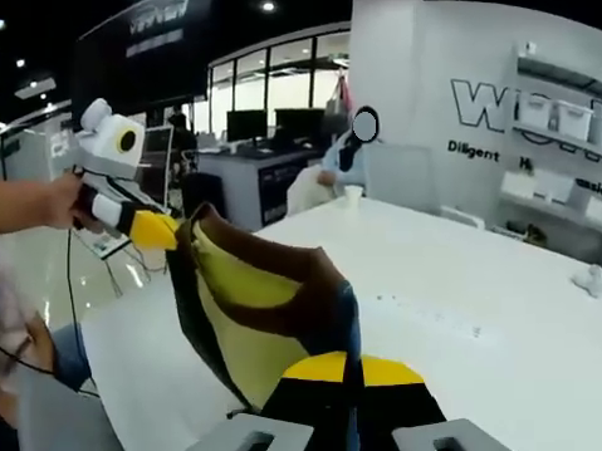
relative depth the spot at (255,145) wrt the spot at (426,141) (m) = 0.46
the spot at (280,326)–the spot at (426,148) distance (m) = 1.43
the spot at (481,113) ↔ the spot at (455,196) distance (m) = 0.89
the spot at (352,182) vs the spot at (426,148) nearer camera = spot at (426,148)
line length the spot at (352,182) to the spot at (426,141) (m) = 1.01
